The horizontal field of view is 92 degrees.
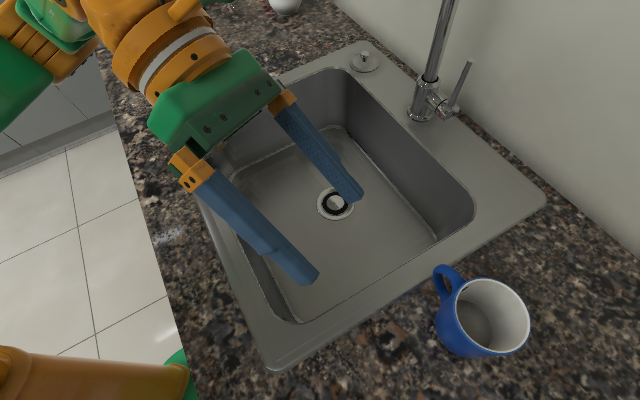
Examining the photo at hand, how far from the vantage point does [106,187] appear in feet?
5.679

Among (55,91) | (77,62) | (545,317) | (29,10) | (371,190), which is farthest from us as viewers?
(55,91)

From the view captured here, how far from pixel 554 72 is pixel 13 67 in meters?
0.626

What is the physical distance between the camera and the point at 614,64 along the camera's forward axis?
365 mm

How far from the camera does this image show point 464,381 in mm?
387

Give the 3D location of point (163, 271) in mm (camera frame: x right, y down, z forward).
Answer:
(-248, 113, 493)

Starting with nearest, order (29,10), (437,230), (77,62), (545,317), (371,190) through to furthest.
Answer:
(29,10), (77,62), (545,317), (437,230), (371,190)

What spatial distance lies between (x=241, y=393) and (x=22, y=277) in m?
1.728

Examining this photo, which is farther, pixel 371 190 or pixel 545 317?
pixel 371 190

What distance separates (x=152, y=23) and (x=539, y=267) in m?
0.533

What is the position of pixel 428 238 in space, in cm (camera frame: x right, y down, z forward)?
(23.2, 8.2, 66.4)

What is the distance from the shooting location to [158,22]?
0.169 metres

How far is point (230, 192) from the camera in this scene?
0.627ft

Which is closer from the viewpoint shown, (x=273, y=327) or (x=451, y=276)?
(x=451, y=276)

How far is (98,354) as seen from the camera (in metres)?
1.291

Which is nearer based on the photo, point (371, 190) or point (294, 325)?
point (294, 325)

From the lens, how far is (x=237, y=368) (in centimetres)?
41.5

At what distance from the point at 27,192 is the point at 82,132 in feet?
1.467

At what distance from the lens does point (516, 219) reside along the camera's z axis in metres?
0.485

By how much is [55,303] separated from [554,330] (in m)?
1.844

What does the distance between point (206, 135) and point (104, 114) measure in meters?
2.173

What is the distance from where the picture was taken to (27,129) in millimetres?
1684

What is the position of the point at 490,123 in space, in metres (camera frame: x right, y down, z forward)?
(0.312, -0.140, 0.568)
